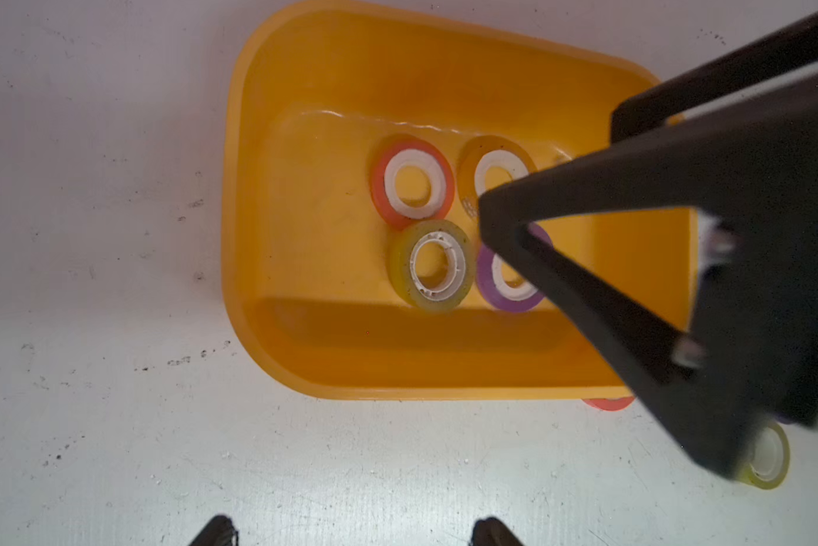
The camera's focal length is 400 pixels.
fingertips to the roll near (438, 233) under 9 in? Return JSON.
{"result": true}
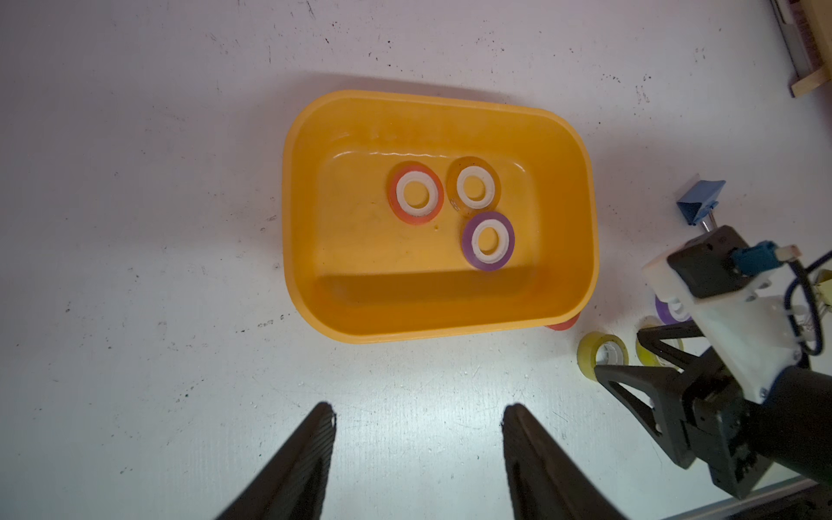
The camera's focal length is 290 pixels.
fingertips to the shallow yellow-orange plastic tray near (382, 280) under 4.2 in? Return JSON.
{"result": false}
